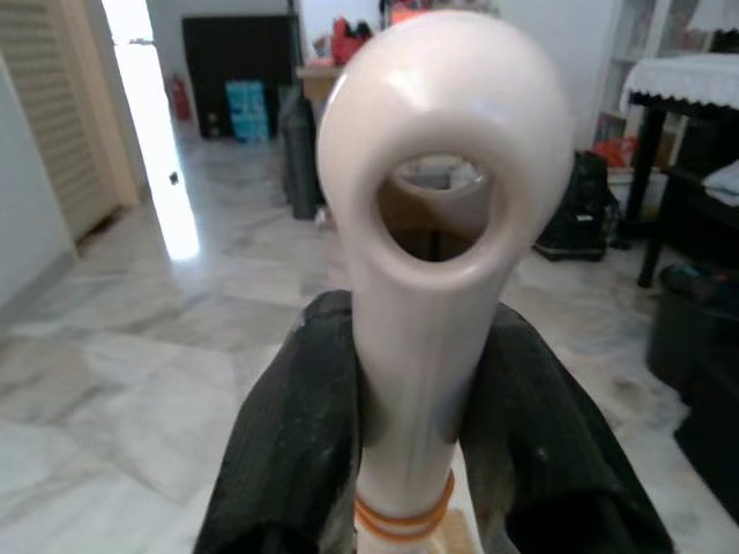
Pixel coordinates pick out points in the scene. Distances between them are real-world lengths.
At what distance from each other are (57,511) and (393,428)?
107.2 centimetres

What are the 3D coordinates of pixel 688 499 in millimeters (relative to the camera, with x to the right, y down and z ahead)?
(583, 418, 866)

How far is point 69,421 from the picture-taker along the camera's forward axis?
1052mm

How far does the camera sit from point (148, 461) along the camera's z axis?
957 millimetres

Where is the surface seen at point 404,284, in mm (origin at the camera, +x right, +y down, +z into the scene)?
(4, 1, 61)

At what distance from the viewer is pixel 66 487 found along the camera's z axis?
0.909m

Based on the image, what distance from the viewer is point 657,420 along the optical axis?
1.010 meters

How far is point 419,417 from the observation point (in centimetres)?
7.7

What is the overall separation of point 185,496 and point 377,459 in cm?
96.7

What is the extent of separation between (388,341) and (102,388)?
129.6 cm

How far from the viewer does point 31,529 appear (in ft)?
2.772

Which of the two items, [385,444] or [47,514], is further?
[47,514]

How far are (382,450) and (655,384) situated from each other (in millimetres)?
1240

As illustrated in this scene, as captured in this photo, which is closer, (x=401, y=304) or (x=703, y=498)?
(x=401, y=304)

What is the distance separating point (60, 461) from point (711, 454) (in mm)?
1272

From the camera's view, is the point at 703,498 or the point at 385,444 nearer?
the point at 385,444

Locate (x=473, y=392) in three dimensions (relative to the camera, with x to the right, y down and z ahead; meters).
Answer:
(0.018, 0.021, 0.083)

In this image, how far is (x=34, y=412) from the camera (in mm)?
1079

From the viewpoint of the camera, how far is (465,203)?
65mm

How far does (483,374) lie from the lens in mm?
81
